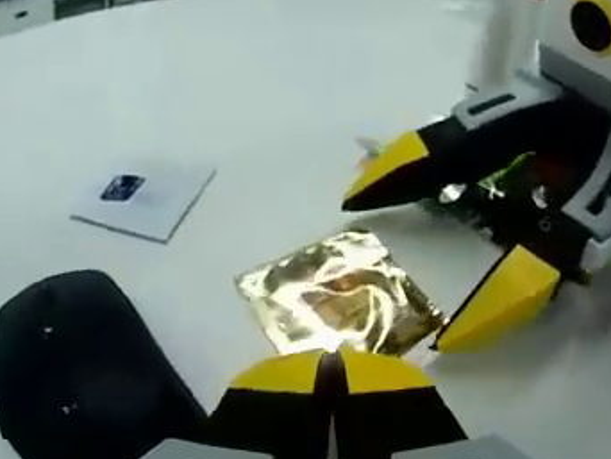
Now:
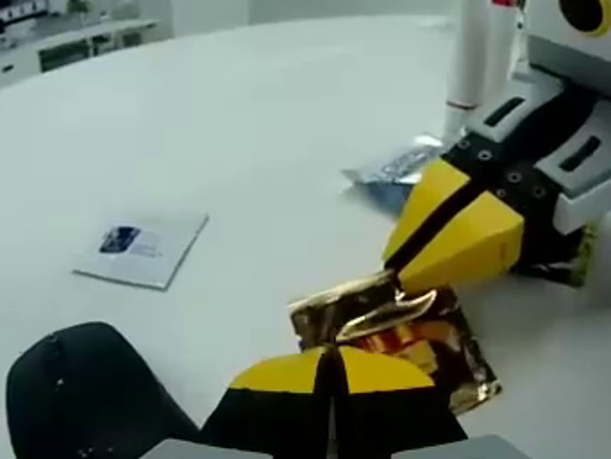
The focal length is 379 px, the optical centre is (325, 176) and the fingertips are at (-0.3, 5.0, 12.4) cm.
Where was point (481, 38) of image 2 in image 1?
[508, 26]
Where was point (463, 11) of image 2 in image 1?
out of view
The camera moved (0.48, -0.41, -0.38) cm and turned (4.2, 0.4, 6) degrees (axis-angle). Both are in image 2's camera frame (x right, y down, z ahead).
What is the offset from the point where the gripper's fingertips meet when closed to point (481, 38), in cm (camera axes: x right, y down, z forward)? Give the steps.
Same point in image 1: (508, 26)
Lens distortion: too large to triangulate
Estimated depth: about 26.7 cm
Right of the camera: about 12.4 cm
Down from the camera: about -10.9 cm
From the fingertips = (right, down, depth) - fingertips = (12.4, -10.9, 26.7) - (-0.3, 5.0, 12.4) = (12.7, -15.9, 14.3) cm
Between the fingers? no
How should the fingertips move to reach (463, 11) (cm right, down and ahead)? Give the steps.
Same point in image 1: out of view, so can't triangulate
Estimated depth: about 25.9 cm
Right of the camera: about 10.7 cm
Down from the camera: about -12.7 cm
From the fingertips = (right, down, depth) - fingertips = (10.7, -12.7, 25.9) - (-0.3, 5.0, 12.4) = (11.0, -17.7, 13.5) cm
Between the fingers? no
